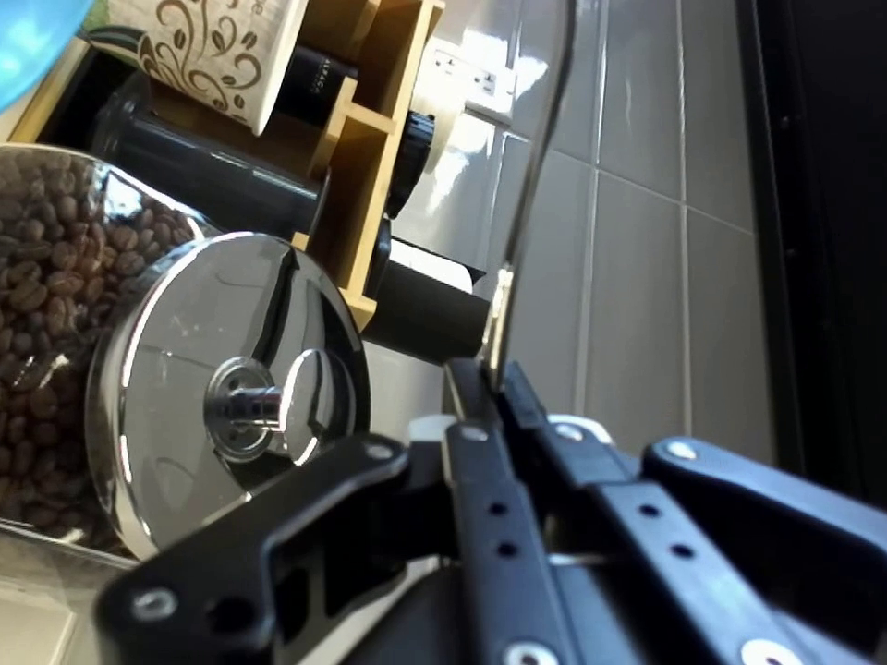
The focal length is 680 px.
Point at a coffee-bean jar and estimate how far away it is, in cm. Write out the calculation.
Position in the image: (40, 269)
Edge pixels: (39, 541), (134, 180)
Apparent span = √((134 − 39)² + (541 − 180)²) = 373 px
Physical span ≈ 12.5 cm
Distance from the camera = focal length × physical span / apparent span = 680 × 12.5 / 373 = 22.8 cm
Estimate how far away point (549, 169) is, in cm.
64.0
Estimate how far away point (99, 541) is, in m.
0.219
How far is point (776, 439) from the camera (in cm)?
58.6
